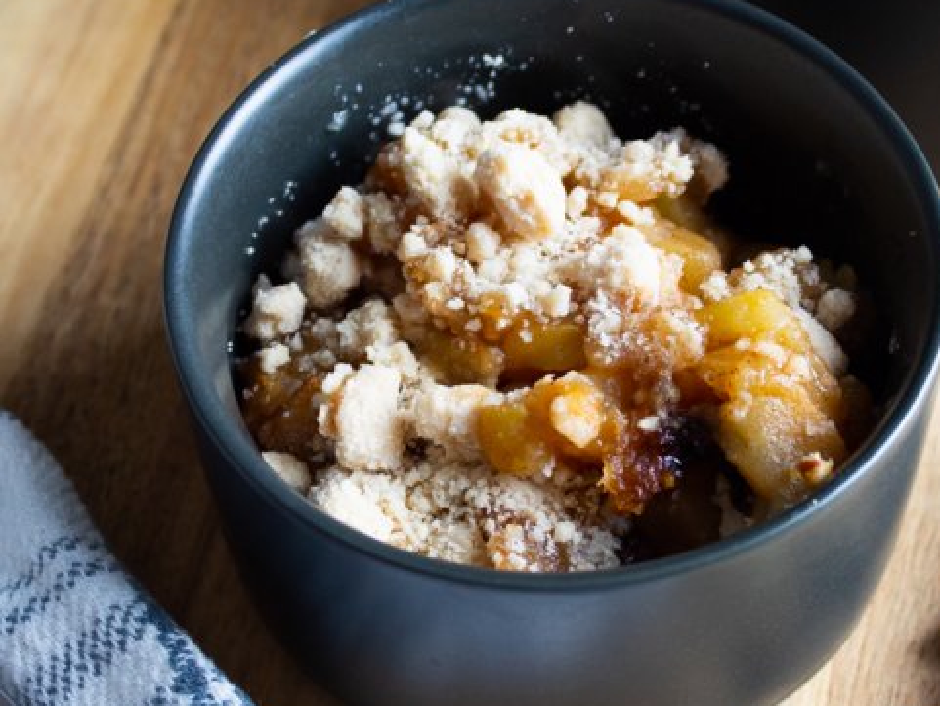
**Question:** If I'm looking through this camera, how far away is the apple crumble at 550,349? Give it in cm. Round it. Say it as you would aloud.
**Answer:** Forty-three centimetres

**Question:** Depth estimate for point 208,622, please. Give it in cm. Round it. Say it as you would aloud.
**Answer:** Forty-six centimetres

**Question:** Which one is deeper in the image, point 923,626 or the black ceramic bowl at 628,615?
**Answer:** Point 923,626

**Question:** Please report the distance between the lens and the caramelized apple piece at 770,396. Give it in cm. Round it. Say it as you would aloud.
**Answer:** Forty-two centimetres

